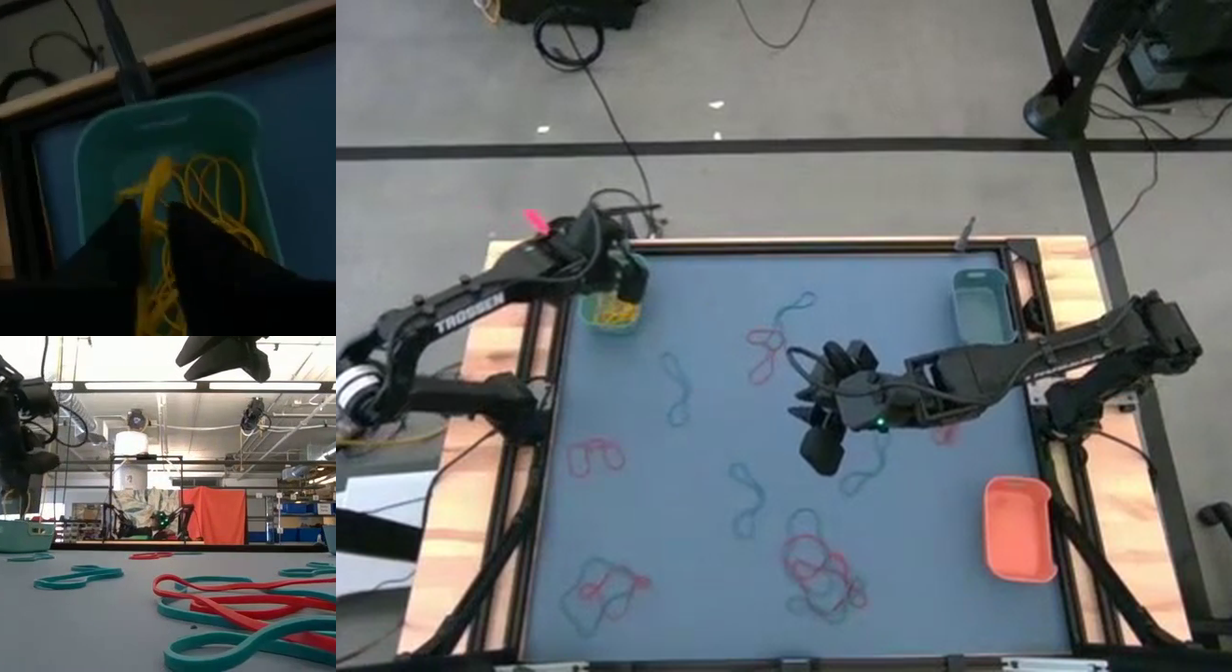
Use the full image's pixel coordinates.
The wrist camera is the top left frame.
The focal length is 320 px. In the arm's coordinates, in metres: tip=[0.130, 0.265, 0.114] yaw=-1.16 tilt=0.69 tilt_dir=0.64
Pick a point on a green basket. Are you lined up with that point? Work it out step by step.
Green basket: at (95, 146)
Where the gripper would land if lowered vertically: (175, 243)
Gap right in the picture ≈ -0.046 m
Gap up in the picture ≈ 0.059 m
Picture right, in the arm's axes = (cos(yaw), sin(yaw)) = (cos(-1.16), sin(-1.16)) = (0.399, -0.917)
Picture up, in the arm's axes = (-sin(yaw), cos(yaw)) = (0.917, 0.399)
Move = gap right × picture right + gap up × picture up = -0.046 × (0.399, -0.917) + 0.059 × (0.917, 0.399) = (0.036, 0.066) m
New position = tip + move = (0.130, 0.265) + (0.036, 0.066) = (0.166, 0.331) m
Distance to move = √(0.036² + 0.066²) = 0.075 m
Lined up (within 0.02 m)? 0.075 ≥ 0.02, so no
